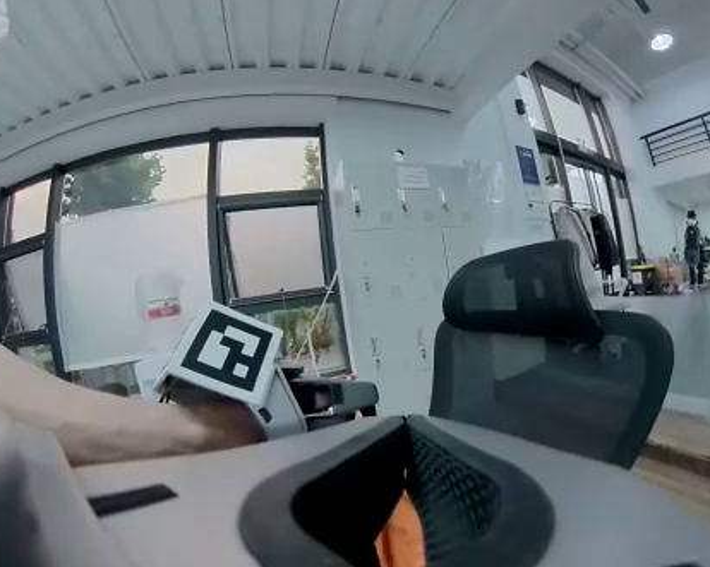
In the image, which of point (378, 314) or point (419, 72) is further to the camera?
point (419, 72)

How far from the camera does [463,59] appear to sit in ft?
5.55

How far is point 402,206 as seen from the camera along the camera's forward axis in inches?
61.13

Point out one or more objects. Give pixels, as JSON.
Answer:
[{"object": "bag", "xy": [400, 543]}]

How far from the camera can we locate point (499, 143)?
230.6 centimetres

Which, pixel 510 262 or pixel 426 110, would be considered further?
pixel 426 110

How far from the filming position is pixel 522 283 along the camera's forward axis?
404 mm

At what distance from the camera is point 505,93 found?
7.846 feet

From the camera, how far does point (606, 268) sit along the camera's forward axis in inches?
86.29

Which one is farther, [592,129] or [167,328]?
[592,129]

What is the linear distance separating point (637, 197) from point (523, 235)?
389.7cm

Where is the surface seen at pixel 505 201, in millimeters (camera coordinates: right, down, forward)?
(1465, -847, 2254)

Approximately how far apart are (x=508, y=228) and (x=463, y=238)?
101.9cm

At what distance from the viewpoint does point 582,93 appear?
10.765 ft

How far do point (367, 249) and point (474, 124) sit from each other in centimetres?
199.2

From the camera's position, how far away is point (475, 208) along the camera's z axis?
1775 millimetres

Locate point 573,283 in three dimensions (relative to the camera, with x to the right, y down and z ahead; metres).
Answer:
(0.301, -0.002, 0.283)

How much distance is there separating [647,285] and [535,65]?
14.355 feet
